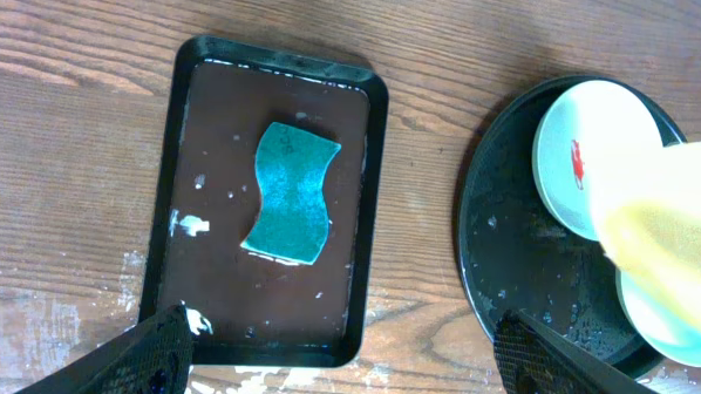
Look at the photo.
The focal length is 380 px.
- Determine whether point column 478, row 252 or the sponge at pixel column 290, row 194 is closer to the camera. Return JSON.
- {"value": "sponge at pixel column 290, row 194"}
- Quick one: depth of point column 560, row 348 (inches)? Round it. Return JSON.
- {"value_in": 3}
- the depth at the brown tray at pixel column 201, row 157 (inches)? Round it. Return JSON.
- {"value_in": 14}
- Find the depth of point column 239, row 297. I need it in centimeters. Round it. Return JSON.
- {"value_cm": 35}
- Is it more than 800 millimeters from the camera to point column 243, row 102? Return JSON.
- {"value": false}
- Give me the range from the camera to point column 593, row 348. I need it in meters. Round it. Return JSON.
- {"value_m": 0.46}
